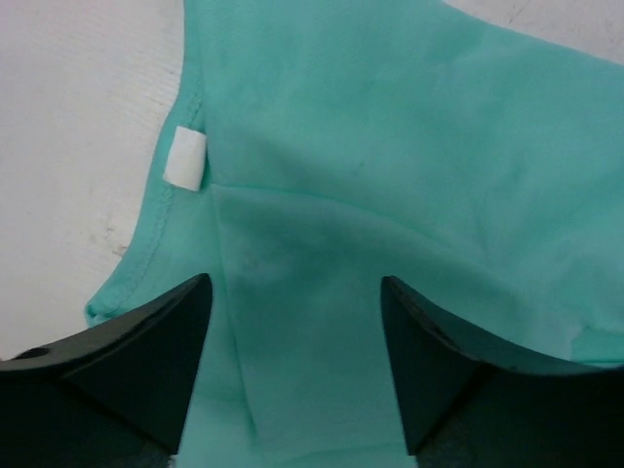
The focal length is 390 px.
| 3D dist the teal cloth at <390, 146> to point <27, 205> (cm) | 17.5 |
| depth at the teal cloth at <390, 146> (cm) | 18.0 |
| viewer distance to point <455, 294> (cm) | 19.1 |
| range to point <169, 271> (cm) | 18.7 |
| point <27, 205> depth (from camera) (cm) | 18.2 |
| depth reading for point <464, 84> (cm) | 17.7 |
